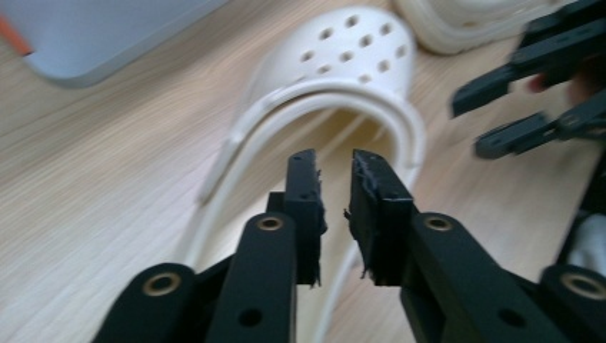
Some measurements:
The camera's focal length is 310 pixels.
how far away is the spot at pixel (589, 165) from the camera in this shot
It's roughly 30.7 cm from the lens.

If I drew a straight line from the spot at pixel (352, 60) to the spot at pixel (90, 23), how long would it be?
Close to 18.4 cm.

Would the spot at pixel (90, 23) be more than 30 cm from the camera in this shot? (yes/no)
No.

Distance of the spot at pixel (556, 77) from the lens?
That's 22.3 cm.

Depth reading at the spot at pixel (352, 60)?
Roughly 19.6 cm from the viewpoint.

